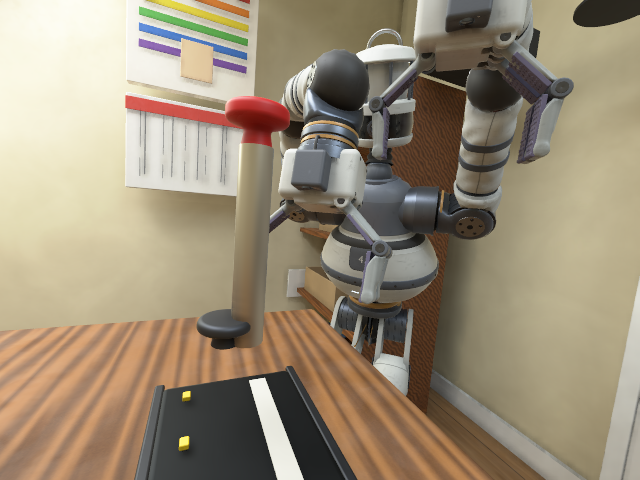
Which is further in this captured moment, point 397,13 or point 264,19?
point 397,13

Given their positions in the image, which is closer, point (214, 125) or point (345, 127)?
point (345, 127)

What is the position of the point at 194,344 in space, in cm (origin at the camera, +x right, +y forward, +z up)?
(-18.7, 42.6, -15.6)

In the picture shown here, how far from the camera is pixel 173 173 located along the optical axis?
4.862 ft

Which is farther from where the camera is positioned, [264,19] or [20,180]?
[264,19]

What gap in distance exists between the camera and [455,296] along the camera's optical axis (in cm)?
161.7

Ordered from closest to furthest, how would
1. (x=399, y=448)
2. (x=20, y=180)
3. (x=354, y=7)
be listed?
(x=399, y=448)
(x=20, y=180)
(x=354, y=7)

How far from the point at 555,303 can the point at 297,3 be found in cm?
218.3

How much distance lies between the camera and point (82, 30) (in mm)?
1438

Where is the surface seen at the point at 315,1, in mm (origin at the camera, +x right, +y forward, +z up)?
(-29, 1867, 1554)

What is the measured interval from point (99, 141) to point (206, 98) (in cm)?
61.3

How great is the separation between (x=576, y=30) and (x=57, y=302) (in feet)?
8.917

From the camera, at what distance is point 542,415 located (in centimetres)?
120.0

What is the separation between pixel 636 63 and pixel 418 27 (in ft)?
4.241

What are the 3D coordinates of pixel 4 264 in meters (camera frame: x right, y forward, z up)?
(-1.581, 1.435, -0.123)

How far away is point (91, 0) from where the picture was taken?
1.437 m

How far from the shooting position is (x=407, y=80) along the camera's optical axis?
0.897 ft

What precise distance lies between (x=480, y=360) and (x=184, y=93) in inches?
80.34

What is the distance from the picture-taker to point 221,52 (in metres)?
1.491

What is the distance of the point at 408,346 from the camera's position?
81.1 cm

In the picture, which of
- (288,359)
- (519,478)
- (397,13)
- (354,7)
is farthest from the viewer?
(397,13)

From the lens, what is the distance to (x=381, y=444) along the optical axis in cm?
26.8

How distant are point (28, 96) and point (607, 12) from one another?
90.00 inches
